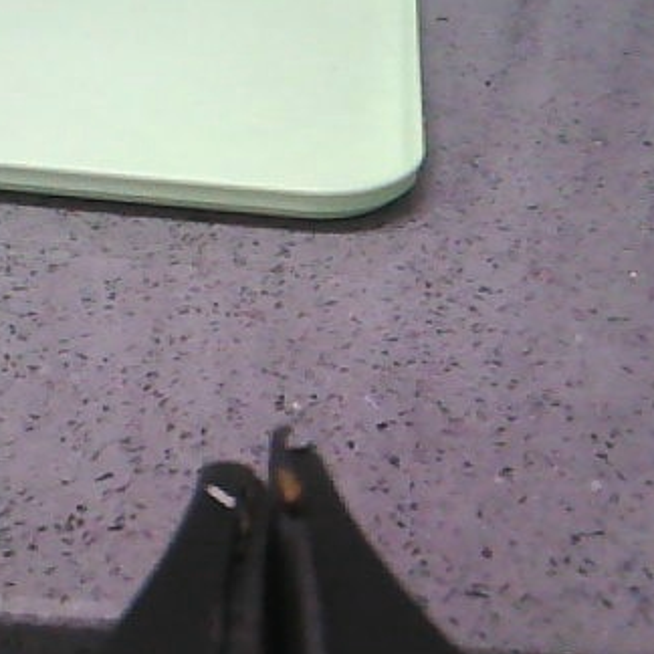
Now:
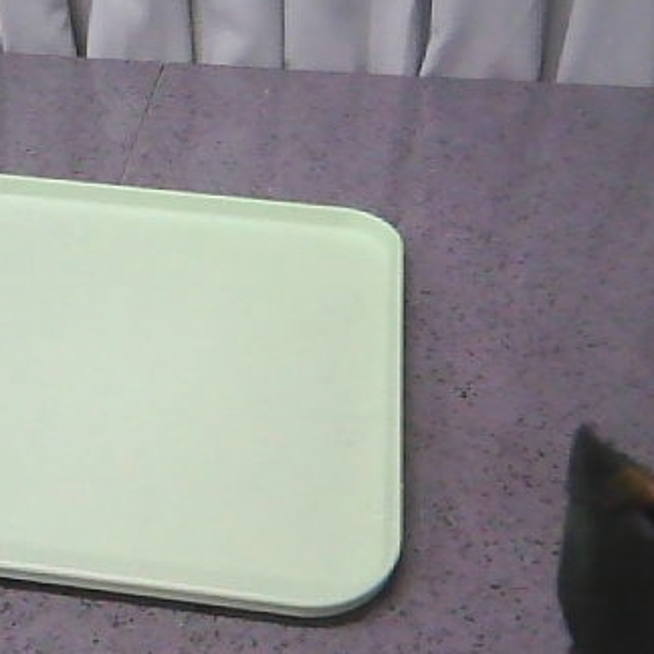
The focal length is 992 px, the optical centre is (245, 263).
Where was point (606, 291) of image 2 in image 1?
[639, 20]
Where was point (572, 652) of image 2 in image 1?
[624, 252]
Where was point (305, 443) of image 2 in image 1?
[312, 106]
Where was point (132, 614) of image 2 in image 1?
[115, 220]
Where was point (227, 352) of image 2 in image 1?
[223, 45]
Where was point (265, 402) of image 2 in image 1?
[266, 78]
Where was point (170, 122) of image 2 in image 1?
out of view
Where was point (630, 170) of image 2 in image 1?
out of view
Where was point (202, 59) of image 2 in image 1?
out of view
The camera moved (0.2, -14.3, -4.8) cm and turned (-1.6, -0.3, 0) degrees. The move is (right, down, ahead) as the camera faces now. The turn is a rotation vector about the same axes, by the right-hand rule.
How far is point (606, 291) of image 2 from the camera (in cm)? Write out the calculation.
In image 1: (639, 20)
Lens distortion: small
Without the rotation = (639, 20) rotated by (1.6, 0.3, 0) degrees = (648, -10)
Disparity in y = -10 - 291 = -301 px
Pixels from centre = -10 - 263 = -273 px
Depth = (focal length × move down - pixels from centre × move ahead) / disparity = (992 × (-14.3) - (-273) × (-4.8)) / (-301) = (-14185.6 - 1310.4) / (-301) = -15496 / (-301) = 51.5 cm
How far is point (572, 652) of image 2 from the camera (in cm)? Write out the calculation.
In image 1: (624, 252)
Lens distortion: small
Without the rotation = (624, 252) rotated by (1.6, 0.3, 0) degrees = (630, 224)
Disparity in y = 224 - 652 = -428 px
Pixels from centre = 224 - 263 = -39 px
Depth = (focal length × move down - pixels from centre × move ahead) / disparity = (992 × (-14.3) - (-39) × (-4.8)) / (-428) = (-14185.6 - 187.2) / (-428) = -14372.8 / (-428) = 33.6 cm
